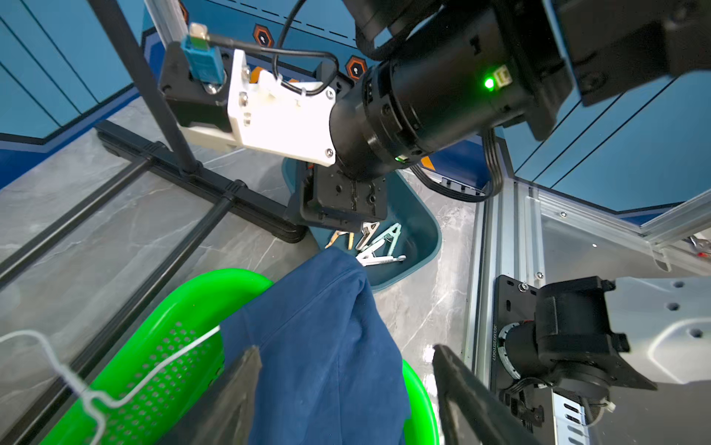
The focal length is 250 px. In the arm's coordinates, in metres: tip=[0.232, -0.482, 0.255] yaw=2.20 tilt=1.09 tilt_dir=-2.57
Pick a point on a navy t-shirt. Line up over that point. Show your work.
Navy t-shirt: pixel (319, 346)
Going straight down, the gripper lands at: (329, 386)
Error right in the image ≈ -0.010 m
Error up in the image ≈ 0.027 m
Image right, in the arm's axes = (cos(yaw), sin(yaw)) = (cos(2.20), sin(2.20)) = (-0.589, 0.808)
Image up, in the arm's axes = (-sin(yaw), cos(yaw)) = (-0.808, -0.589)
Move = error right · image right + error up · image up = -0.010 · (-0.589, 0.808) + 0.027 · (-0.808, -0.589) = (-0.016, -0.024) m
Target = tip + move = (0.232, -0.482) + (-0.016, -0.024) = (0.216, -0.506) m
Length of the move = √((-0.016)² + (-0.024)²) = 0.029 m
Lined up before the move (within 0.02 m)? 0.029 ≥ 0.02, so no
